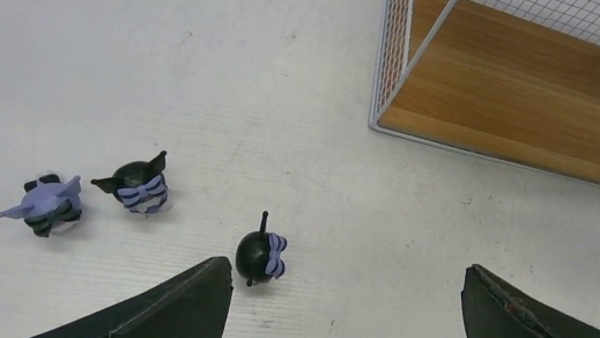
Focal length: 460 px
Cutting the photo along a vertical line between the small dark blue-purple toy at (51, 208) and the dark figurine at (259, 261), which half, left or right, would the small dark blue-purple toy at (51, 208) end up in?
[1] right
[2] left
2

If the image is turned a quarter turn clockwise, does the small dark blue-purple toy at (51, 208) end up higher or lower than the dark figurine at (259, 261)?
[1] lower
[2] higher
2

